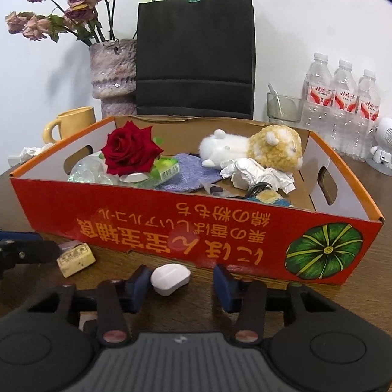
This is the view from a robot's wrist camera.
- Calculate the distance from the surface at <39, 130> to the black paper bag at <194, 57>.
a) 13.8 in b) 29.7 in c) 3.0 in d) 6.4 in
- b) 29.7 in
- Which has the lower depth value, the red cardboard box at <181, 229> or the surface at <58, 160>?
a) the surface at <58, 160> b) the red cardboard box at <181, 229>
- b) the red cardboard box at <181, 229>
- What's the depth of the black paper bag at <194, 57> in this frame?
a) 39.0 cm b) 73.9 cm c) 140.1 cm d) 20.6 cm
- a) 39.0 cm
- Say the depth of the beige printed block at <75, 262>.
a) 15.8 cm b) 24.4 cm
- a) 15.8 cm
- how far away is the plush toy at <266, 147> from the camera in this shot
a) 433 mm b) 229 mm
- b) 229 mm
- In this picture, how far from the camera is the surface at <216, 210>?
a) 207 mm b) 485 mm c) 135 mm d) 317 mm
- c) 135 mm
